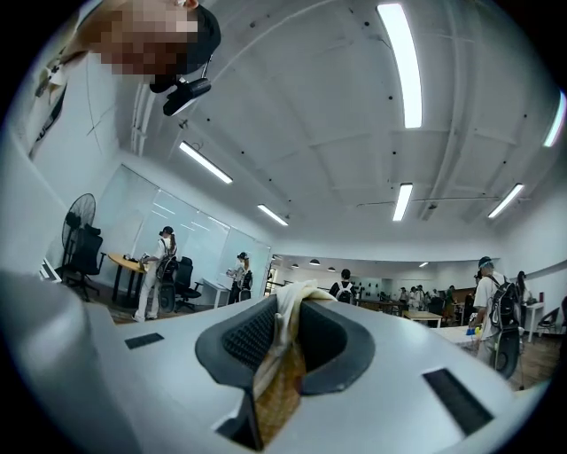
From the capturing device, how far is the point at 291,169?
3.754 meters

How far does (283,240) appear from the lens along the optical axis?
6.628 meters

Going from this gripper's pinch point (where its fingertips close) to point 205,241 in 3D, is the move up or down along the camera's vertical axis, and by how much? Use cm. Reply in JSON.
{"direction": "down", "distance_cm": 28.3}

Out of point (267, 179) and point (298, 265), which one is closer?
point (267, 179)

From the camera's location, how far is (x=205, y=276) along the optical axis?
3.696m

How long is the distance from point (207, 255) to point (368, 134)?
529.1 cm

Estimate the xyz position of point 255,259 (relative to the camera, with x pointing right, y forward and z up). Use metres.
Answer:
(-1.199, 5.560, -1.218)

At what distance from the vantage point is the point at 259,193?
191.21 inches

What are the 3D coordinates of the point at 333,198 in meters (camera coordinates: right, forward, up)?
(1.749, 4.435, 1.147)

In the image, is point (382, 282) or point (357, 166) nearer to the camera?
point (357, 166)

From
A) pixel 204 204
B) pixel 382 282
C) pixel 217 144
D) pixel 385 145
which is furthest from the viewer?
pixel 382 282

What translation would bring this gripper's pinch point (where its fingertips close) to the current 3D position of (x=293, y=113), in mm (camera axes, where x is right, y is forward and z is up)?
(215, 2125, 2472)

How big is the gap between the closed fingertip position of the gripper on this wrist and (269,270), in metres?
6.171

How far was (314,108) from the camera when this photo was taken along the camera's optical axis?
6.659 ft

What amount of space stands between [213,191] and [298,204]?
3.219 meters

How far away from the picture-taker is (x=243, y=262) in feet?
11.081

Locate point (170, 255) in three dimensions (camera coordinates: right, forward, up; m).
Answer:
(-1.865, 1.793, -0.410)

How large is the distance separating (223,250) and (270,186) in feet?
9.092

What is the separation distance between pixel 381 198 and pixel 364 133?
2.275 meters

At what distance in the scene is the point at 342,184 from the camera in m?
3.773

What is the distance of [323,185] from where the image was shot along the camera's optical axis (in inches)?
159.13

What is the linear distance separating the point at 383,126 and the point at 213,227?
17.045 feet

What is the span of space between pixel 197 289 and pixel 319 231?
195.33 inches

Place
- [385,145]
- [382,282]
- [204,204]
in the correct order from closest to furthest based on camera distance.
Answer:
[385,145], [204,204], [382,282]

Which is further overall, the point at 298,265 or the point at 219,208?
the point at 298,265

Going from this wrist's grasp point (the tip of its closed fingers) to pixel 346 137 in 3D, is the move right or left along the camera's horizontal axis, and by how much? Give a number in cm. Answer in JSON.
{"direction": "right", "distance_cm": 139.0}

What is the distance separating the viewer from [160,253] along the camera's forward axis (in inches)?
66.12
